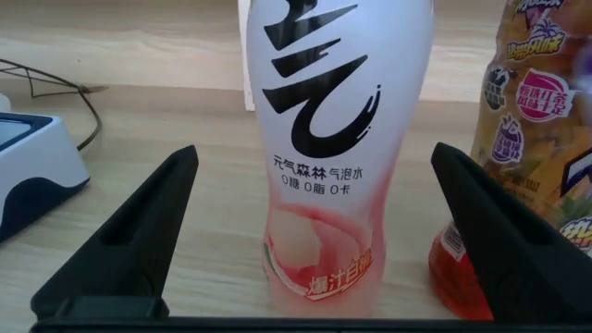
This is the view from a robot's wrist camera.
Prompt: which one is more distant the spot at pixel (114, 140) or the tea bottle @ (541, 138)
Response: spot at pixel (114, 140)

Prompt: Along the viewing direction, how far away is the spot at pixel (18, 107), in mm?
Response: 494

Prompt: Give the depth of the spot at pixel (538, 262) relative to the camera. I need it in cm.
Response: 6.9

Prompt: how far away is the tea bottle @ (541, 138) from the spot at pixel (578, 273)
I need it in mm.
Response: 67

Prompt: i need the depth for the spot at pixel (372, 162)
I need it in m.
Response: 0.101

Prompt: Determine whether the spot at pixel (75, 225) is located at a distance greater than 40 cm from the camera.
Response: No

